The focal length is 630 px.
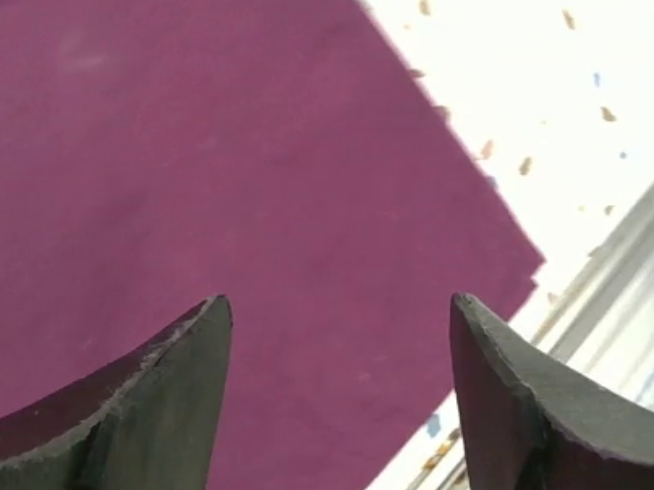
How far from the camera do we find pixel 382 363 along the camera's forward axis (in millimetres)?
358

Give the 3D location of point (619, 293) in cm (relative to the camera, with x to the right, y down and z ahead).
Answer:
(20.3, 3.4, 42.6)

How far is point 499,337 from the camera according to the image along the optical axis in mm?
112

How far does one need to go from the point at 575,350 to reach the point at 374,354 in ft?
0.488

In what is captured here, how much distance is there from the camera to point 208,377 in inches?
5.06

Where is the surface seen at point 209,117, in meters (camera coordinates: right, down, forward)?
(-0.059, -0.065, 0.320)

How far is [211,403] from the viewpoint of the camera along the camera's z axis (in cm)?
13.3

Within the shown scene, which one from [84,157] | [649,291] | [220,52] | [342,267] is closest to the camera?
[84,157]

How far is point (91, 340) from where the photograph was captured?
11.90 inches

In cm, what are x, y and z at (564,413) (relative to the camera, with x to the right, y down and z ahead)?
(3.0, 2.1, 7.9)

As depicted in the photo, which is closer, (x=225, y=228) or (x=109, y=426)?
(x=109, y=426)

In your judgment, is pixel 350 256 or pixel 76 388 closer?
pixel 76 388

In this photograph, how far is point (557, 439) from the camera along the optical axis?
69mm

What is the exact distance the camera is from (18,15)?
288 millimetres

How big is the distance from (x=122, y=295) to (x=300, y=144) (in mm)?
117

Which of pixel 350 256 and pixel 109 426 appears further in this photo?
pixel 350 256

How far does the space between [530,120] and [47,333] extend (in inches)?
11.88

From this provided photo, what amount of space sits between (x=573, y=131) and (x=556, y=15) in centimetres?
8.0

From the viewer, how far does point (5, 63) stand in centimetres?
28.7

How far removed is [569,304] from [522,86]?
0.148 m

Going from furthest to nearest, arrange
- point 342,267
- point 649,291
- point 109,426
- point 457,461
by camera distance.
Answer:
point 649,291
point 457,461
point 342,267
point 109,426

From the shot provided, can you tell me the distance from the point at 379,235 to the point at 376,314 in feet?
0.145

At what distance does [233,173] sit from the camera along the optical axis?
0.326m
